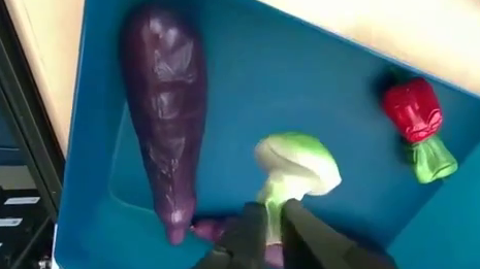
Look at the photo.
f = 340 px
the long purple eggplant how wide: 1.6 inches
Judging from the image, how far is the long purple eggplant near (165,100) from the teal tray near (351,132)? 5.1 inches
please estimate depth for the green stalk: 8.4 inches
